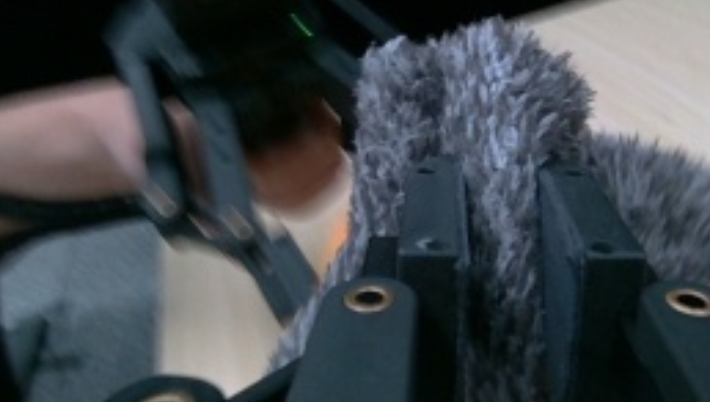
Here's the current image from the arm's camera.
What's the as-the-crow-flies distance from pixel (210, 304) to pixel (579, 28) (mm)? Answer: ~409 millimeters.
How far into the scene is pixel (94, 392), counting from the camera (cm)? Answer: ~126.3 centimeters.
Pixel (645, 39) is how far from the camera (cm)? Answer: ~48.9 centimeters.
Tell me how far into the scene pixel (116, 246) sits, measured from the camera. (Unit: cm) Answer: ~165.9 centimeters.
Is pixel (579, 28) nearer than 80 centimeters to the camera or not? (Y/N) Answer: Y.
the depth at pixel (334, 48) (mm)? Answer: ~199 millimeters.
